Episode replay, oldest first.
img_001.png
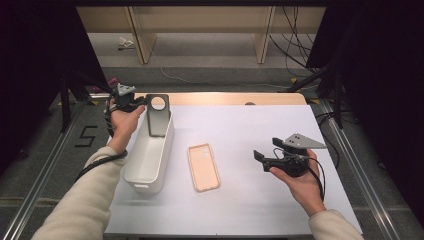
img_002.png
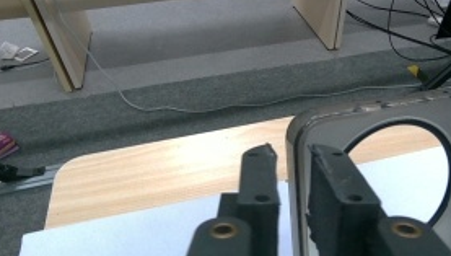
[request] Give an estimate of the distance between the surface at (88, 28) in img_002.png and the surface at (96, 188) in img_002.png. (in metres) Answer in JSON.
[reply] {"answer_m": 1.9}
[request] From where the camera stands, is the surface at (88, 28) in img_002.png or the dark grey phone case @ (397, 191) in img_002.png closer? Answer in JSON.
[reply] {"answer": "dark grey phone case @ (397, 191) in img_002.png"}
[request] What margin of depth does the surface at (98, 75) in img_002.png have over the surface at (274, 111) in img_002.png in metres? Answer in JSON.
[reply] {"answer_m": 0.3}
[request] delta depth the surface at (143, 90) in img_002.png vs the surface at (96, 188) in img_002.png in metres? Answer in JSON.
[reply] {"answer_m": 1.3}
